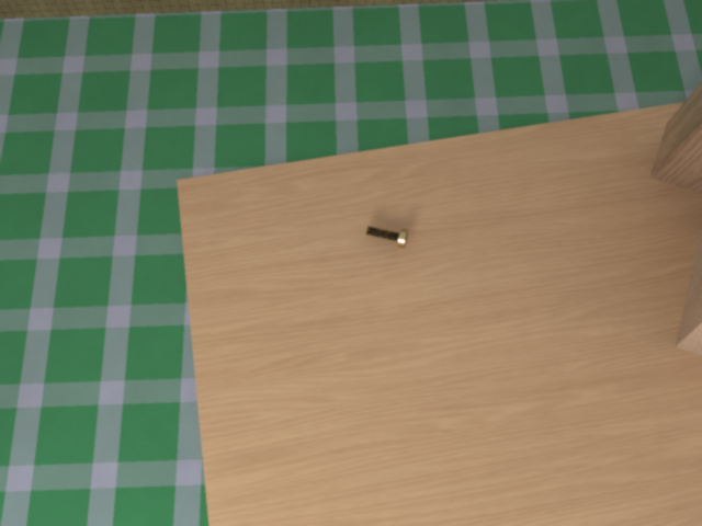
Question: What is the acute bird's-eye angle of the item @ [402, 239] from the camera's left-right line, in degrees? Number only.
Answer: 14

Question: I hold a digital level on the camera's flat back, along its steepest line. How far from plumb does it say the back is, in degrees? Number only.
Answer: 66

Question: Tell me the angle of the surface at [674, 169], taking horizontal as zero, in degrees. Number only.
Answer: 74

